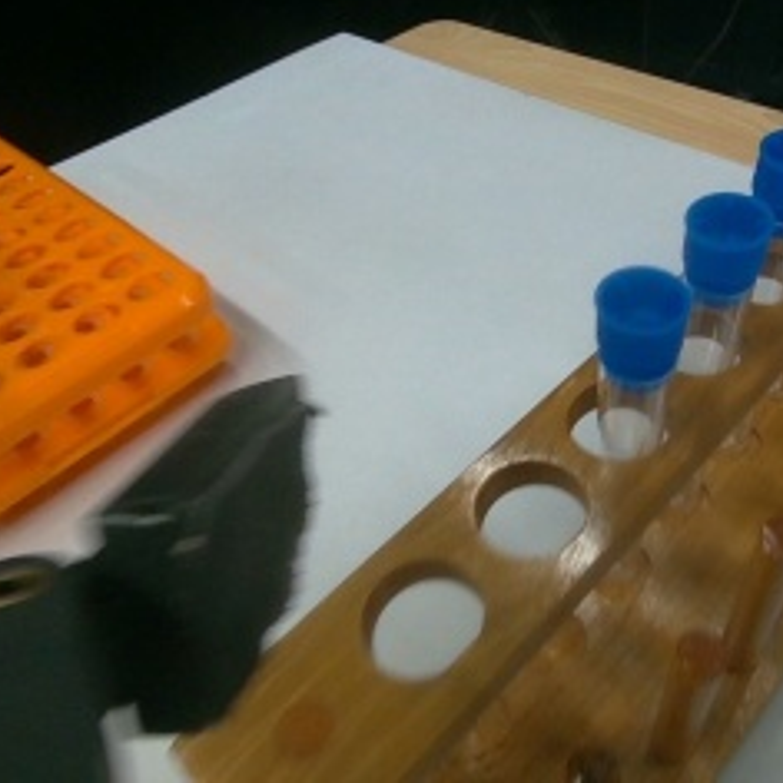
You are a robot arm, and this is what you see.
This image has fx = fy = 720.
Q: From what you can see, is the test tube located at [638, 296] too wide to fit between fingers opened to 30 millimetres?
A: no
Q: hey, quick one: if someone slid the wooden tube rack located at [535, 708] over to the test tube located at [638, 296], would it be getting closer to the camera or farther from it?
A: closer
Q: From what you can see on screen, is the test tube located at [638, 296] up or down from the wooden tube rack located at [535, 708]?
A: up
